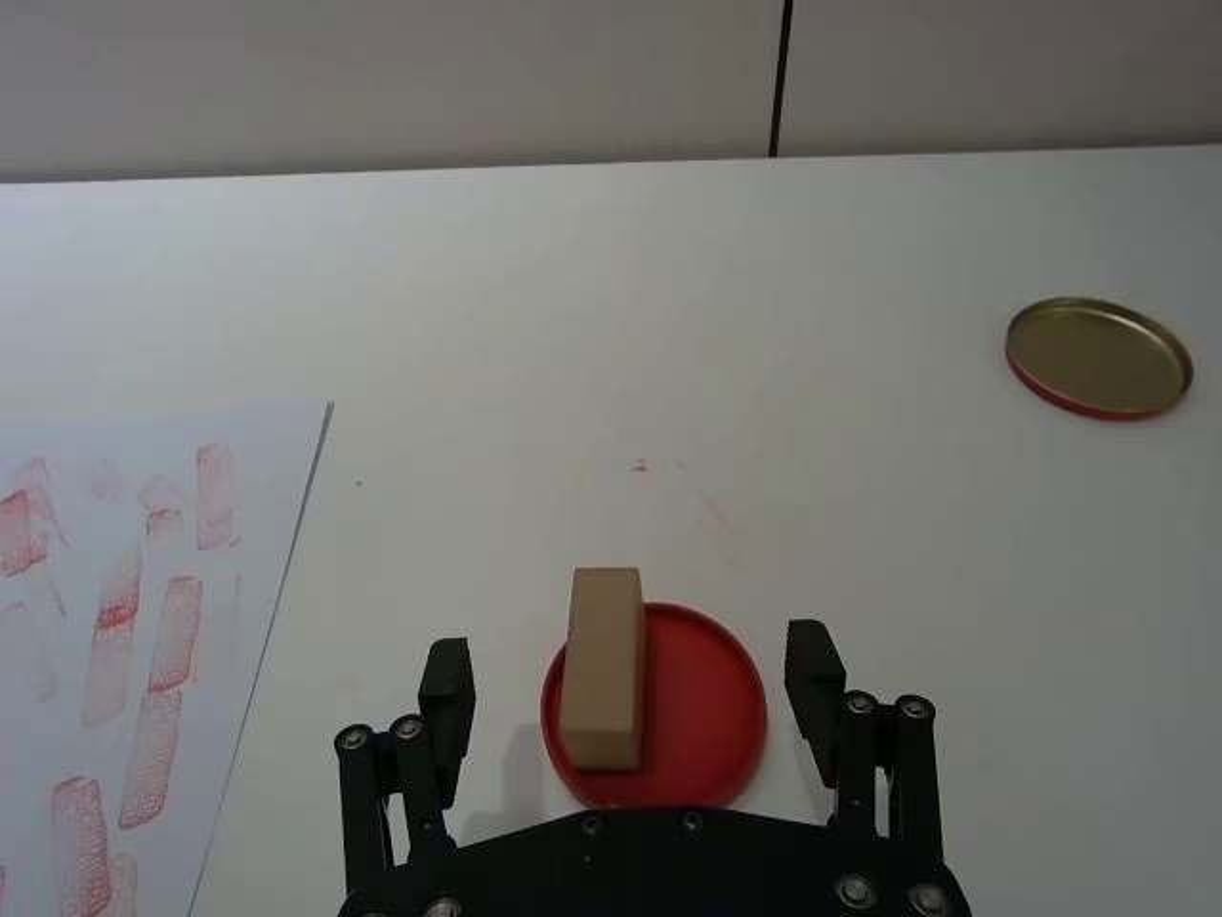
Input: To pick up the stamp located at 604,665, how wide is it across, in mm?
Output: 20 mm
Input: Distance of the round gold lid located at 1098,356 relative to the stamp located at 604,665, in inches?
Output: 9.0 in
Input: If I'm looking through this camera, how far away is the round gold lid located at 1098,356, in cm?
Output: 28.3 cm
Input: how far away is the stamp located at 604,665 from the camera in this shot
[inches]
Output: 7.4 in
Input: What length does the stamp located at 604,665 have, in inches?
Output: 2.1 in
